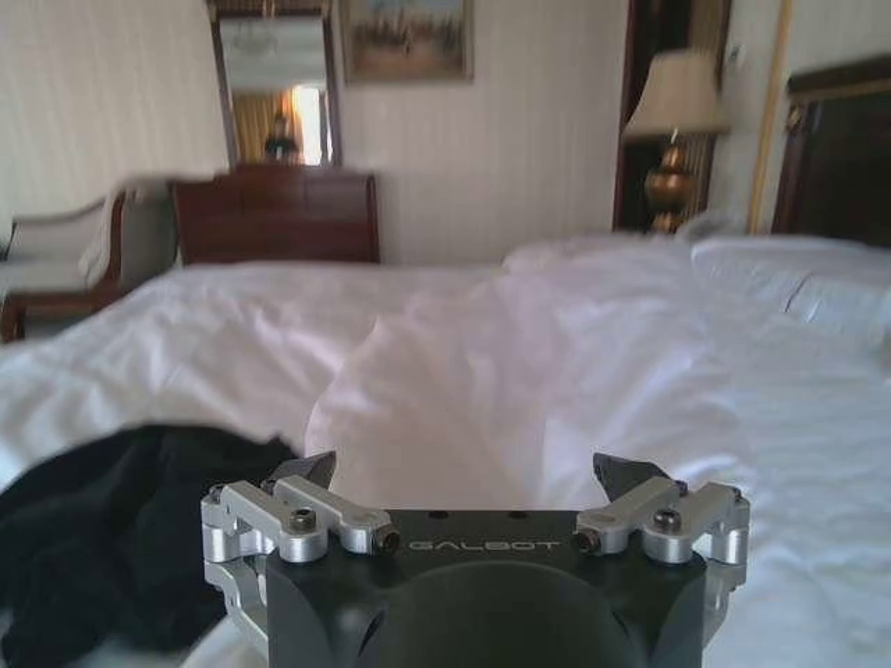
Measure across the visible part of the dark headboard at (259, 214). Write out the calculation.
Real size ≈ 113.4 cm
Endpoints: (177, 215), (376, 213)
Apparent size = √((376 − 177)² + (215 − 213)²) = 199 px
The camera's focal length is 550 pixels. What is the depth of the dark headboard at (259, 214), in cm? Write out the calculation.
Depth = focal length × real size ÷ apparent size = 550 × 113.4 ÷ 199 = 313.4 cm
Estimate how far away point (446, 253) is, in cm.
372.9
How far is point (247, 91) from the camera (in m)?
3.309
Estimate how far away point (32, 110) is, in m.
3.315
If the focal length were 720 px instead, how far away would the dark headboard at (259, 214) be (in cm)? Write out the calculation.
Depth = focal length × real size ÷ apparent size = 720 × 113.4 ÷ 199 = 410.3 cm
